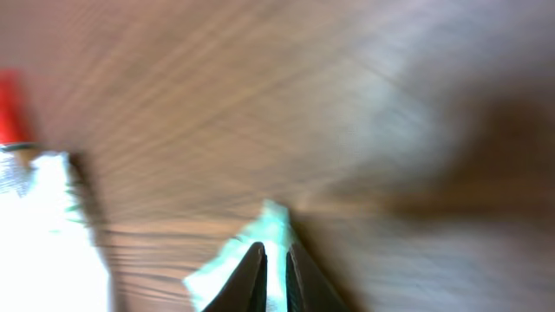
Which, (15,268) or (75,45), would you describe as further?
(15,268)

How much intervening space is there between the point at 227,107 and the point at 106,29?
0.342ft

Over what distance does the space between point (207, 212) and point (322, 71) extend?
9.6cm

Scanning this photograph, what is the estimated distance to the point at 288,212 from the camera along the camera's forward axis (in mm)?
128

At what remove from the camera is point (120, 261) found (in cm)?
21.2

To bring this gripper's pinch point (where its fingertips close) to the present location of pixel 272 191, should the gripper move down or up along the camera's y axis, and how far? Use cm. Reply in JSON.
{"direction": "up", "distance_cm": 1.8}

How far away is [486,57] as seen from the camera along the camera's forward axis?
8.3cm

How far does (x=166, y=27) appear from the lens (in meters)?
0.14

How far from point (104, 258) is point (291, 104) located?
189mm

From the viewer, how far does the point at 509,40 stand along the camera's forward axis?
0.261 feet

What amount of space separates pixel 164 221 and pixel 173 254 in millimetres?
22

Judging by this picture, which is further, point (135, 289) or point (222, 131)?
point (135, 289)

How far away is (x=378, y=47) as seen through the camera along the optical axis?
0.10 m

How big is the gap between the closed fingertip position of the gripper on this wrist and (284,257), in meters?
0.03

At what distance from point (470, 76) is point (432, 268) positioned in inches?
2.63

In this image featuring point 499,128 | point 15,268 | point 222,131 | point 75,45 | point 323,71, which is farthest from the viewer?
point 15,268

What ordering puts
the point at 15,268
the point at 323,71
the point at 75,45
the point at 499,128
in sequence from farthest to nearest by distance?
the point at 15,268 → the point at 75,45 → the point at 323,71 → the point at 499,128

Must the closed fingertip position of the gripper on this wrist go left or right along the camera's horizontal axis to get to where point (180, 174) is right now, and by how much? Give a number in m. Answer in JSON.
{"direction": "left", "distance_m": 0.053}

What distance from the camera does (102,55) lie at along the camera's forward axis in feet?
0.58

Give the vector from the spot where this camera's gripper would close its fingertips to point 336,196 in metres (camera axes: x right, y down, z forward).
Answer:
(0.025, -0.018, 0.019)

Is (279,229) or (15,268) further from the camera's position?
(15,268)

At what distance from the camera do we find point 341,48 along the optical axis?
0.10 m

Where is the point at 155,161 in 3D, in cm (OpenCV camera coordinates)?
(-7.2, 0.4, 16.9)

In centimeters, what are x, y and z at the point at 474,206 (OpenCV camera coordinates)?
(6.5, 1.7, 9.1)

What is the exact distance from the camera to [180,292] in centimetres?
18.0

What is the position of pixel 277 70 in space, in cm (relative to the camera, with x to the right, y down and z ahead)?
(0.1, -3.5, 11.8)

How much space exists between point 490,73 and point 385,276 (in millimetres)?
80
